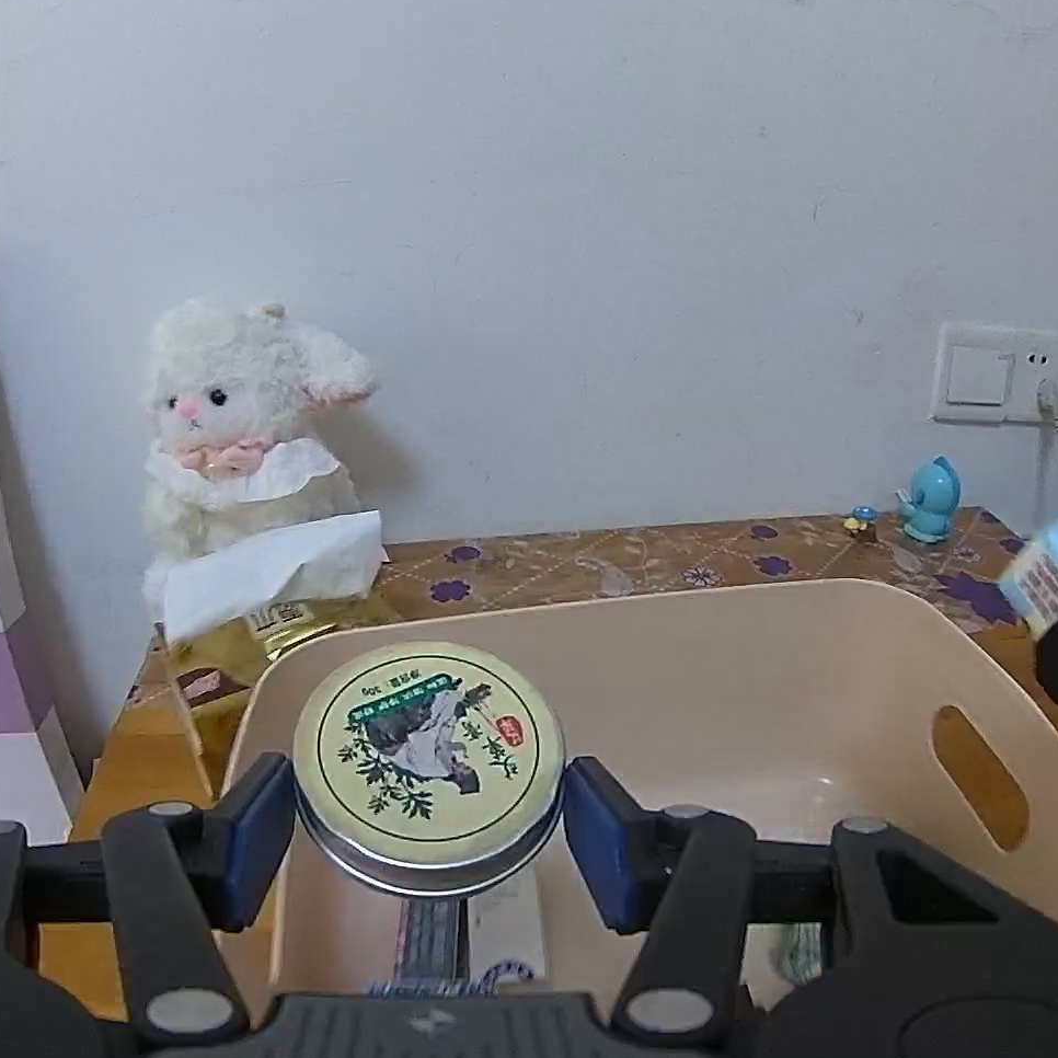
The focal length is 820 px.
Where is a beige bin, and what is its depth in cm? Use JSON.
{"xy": [773, 705], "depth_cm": 36.9}
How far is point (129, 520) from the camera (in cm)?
64.4
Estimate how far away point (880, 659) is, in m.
0.344
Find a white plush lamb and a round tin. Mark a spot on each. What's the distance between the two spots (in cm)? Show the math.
White plush lamb: at (239, 463), depth ≈ 50.6 cm
Round tin: at (427, 755), depth ≈ 14.7 cm
Difference across the image ≈ 16.2 cm
Depth difference = 50.6 − 14.7 = 35.9 cm
Straight-line distance = √(difference across the image² + depth difference²) = √(16.2² + 35.9²) = 39.4 cm
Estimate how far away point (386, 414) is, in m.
0.613
